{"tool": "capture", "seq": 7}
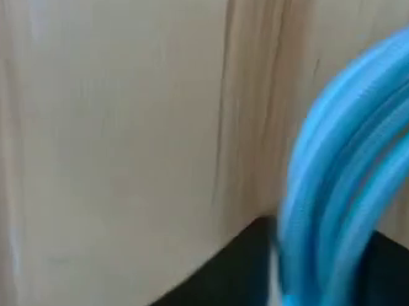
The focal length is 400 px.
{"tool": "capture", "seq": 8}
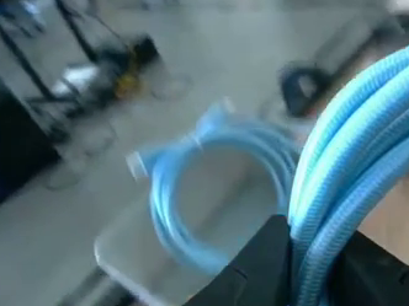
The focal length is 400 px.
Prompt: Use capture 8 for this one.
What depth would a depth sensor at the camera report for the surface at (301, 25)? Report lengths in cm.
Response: That's 294.2 centimeters.

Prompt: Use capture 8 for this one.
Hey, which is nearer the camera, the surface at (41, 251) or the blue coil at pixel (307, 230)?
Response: That would be the blue coil at pixel (307, 230).

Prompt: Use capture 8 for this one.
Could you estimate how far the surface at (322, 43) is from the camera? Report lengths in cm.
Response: Approximately 260.5 centimeters.

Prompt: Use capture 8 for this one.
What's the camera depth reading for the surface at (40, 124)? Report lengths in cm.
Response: That's 275.1 centimeters.

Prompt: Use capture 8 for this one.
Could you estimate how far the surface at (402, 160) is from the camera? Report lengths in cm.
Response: 8.0 centimeters from the camera.

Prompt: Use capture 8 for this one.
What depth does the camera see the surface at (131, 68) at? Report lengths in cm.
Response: Somewhere near 322.1 centimeters.

